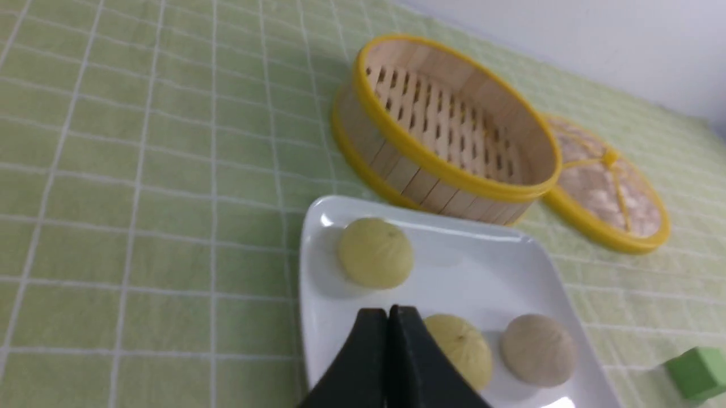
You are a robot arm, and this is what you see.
From the lens, the surface at x=17, y=49 is about 35.1 centimeters away.
By my estimate, the surface at x=404, y=320 is 10.6 centimeters from the camera.
Between the surface at x=539, y=170 and the surface at x=371, y=300, the one more in the foreground is the surface at x=371, y=300.
